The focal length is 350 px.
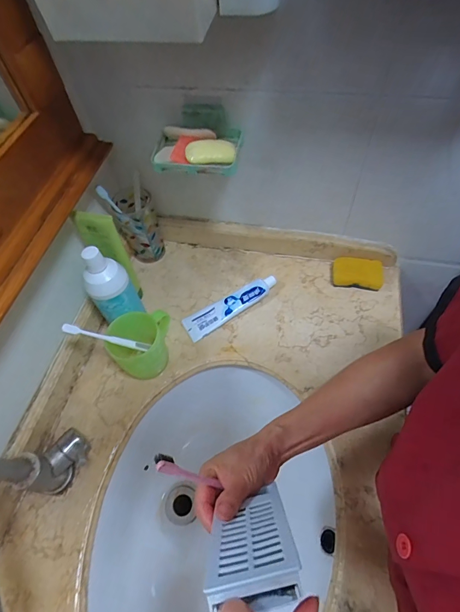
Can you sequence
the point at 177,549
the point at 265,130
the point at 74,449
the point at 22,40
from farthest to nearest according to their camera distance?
1. the point at 177,549
2. the point at 265,130
3. the point at 74,449
4. the point at 22,40

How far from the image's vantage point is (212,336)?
0.658 metres

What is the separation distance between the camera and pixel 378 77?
42.6cm

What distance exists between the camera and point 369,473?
1.661ft

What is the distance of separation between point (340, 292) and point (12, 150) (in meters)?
0.572

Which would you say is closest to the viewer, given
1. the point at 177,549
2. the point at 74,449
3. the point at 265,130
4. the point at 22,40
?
the point at 22,40

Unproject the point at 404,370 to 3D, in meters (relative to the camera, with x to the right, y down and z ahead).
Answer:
(0.197, 0.073, 0.397)

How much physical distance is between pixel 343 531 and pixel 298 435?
0.650ft

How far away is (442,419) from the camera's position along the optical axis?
0.953 ft

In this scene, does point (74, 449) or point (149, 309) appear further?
point (149, 309)

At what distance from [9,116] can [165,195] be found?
0.286 m

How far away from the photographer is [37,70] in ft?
1.405

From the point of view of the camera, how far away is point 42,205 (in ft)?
1.560

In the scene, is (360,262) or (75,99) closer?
(75,99)

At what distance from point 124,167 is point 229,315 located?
1.116 ft

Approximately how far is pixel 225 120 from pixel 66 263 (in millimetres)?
340

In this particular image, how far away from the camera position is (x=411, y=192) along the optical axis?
23.06 inches

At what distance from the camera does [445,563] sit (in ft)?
0.847

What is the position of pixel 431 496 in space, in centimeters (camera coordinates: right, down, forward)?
(16.5, 15.6, 28.8)

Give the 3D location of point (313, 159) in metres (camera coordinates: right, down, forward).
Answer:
(0.137, -0.242, 0.579)

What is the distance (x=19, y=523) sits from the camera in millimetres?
512

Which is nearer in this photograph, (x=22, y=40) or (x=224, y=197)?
(x=22, y=40)

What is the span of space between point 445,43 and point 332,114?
164mm
